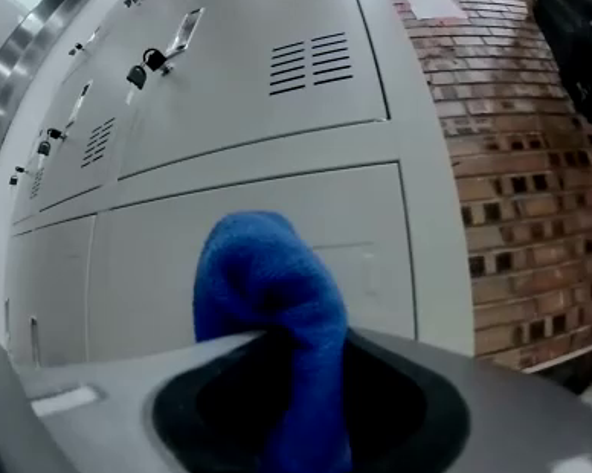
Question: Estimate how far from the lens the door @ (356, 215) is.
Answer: Somewhere near 4.9 inches.

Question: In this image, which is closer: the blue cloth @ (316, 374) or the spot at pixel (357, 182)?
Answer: The blue cloth @ (316, 374).

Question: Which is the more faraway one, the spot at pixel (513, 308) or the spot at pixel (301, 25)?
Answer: That would be the spot at pixel (513, 308).

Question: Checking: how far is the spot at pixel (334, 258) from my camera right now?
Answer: The spot at pixel (334, 258) sits about 4.9 inches away.

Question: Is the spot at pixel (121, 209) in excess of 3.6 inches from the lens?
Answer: Yes.

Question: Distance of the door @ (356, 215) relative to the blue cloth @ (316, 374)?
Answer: Roughly 3.2 inches.

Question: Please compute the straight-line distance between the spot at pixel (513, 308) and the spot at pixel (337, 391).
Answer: 23.0 inches

